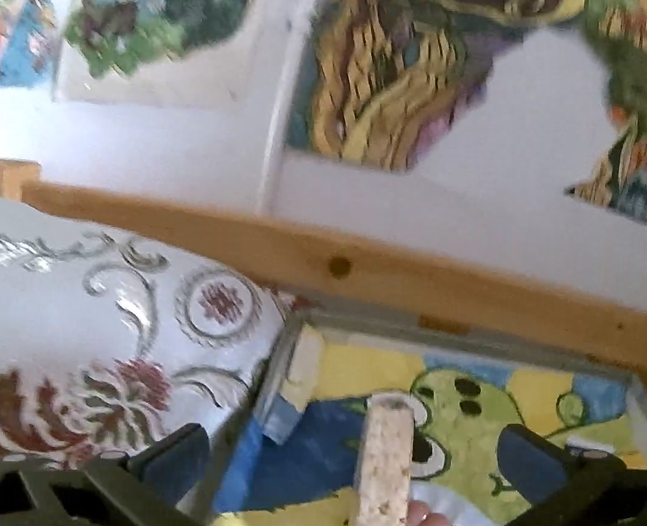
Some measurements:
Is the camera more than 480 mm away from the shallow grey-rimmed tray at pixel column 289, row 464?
no
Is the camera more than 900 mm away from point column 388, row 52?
no
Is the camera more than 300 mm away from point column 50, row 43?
yes
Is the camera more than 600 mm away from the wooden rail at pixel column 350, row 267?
no
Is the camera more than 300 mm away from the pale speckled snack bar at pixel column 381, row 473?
no
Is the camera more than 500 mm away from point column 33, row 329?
no
